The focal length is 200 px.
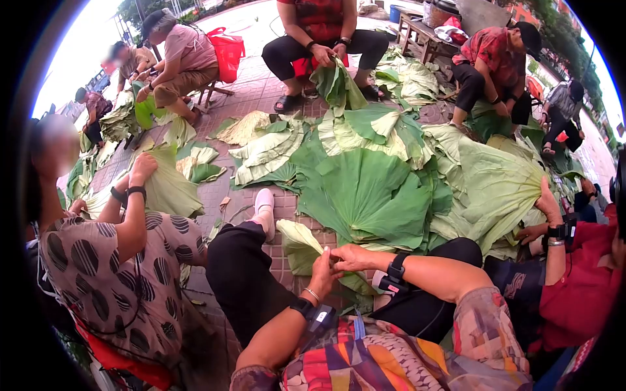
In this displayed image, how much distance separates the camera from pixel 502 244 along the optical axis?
0.660m

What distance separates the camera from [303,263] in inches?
26.71

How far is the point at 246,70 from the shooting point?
138.6 centimetres

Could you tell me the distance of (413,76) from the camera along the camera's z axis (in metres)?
1.288

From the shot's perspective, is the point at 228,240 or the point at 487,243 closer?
the point at 228,240

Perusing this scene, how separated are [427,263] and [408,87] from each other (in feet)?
4.093

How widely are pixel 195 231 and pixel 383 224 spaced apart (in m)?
0.631

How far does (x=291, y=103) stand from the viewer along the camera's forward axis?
113.0 centimetres

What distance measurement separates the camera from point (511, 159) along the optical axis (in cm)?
35.2

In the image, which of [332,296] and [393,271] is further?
[332,296]

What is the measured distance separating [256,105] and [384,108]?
79.8 centimetres

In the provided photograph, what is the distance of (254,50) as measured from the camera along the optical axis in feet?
5.154

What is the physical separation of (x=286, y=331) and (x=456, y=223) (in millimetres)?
718

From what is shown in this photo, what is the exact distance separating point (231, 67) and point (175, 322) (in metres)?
1.399

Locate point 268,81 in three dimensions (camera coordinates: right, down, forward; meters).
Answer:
(-0.449, -0.856, 1.300)

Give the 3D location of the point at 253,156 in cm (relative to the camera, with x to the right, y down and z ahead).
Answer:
(-34.2, -17.5, 87.1)

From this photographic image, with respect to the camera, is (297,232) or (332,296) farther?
(332,296)

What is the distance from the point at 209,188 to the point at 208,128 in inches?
18.53

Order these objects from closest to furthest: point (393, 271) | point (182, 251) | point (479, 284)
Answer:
point (479, 284) → point (393, 271) → point (182, 251)

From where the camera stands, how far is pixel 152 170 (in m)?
0.446

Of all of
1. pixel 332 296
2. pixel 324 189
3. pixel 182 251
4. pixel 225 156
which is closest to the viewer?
pixel 182 251

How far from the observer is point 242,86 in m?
1.260

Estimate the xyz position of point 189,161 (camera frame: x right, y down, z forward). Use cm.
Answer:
(-76.5, -18.4, 90.5)
